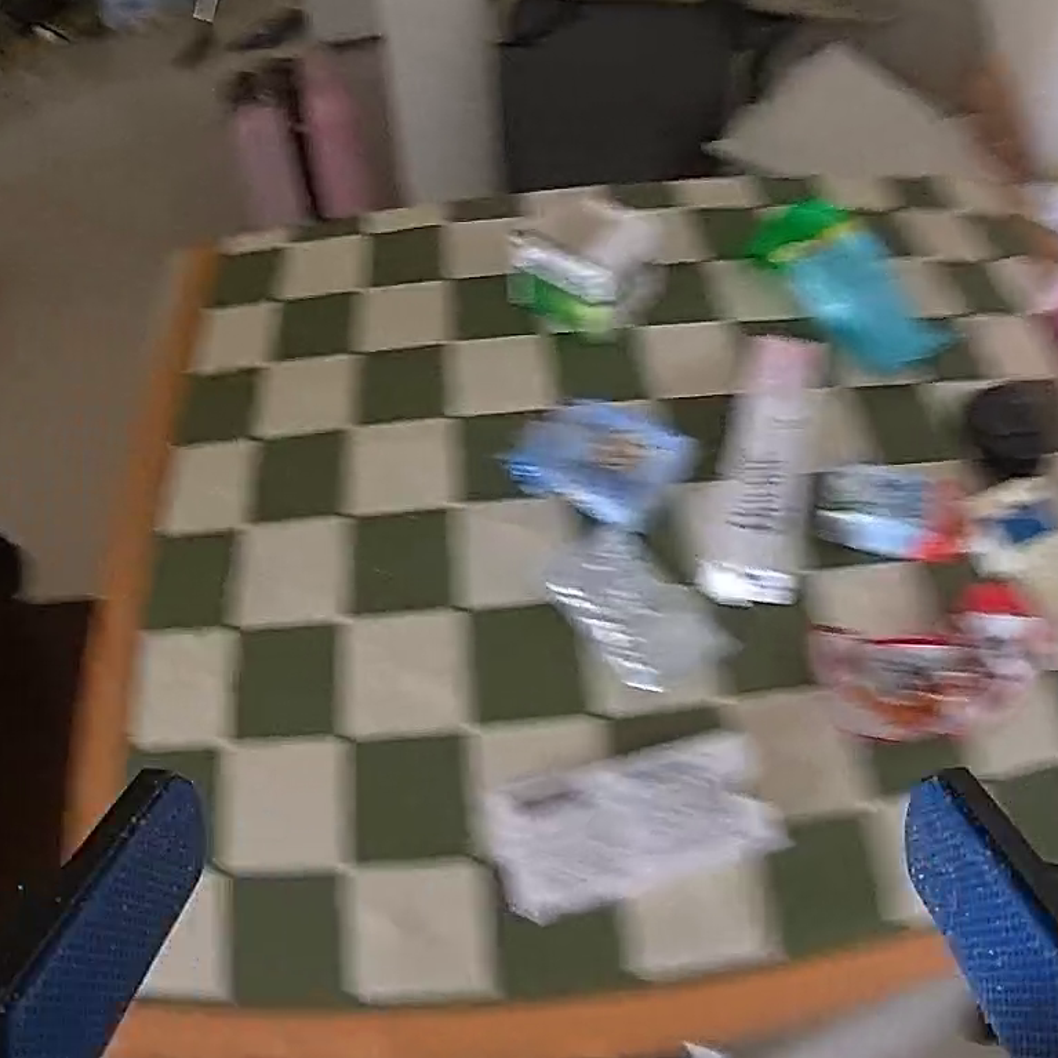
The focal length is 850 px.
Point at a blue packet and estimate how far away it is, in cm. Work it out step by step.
Location: (603, 453)
Edges: (529, 423), (673, 488)
Size in the image = √((673 − 529)² + (488 − 423)²) = 158 px
Physical size ≈ 10.7 cm
Distance from the camera = focal length × physical size ÷ size in the image = 850 × 10.7 ÷ 158 = 57.6 cm
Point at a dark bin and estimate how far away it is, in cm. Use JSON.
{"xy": [617, 87], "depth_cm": 125.9}
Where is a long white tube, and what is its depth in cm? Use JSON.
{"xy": [769, 473], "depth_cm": 55.9}
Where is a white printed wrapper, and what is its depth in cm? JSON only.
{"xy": [631, 825], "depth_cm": 45.6}
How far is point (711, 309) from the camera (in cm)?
67.3
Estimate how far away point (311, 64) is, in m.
1.399
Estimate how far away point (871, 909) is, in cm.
42.4
